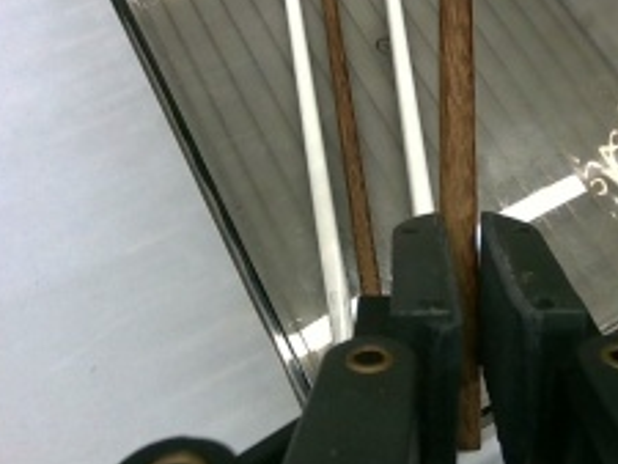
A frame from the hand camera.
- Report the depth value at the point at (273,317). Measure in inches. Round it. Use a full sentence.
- The range from the camera to the point at (273,317) is 8 in.
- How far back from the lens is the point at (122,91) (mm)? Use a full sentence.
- The point at (122,91) lies at roughly 233 mm from the camera.
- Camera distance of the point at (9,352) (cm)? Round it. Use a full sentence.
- The depth of the point at (9,352) is 20 cm.
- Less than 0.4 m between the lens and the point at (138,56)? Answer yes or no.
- Yes.
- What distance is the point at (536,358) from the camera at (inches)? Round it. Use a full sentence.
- Seen from the camera, the point at (536,358) lies at a depth of 3 in.
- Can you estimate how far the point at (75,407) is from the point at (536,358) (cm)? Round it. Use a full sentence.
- From the point at (536,358) to the point at (75,407) it is 16 cm.
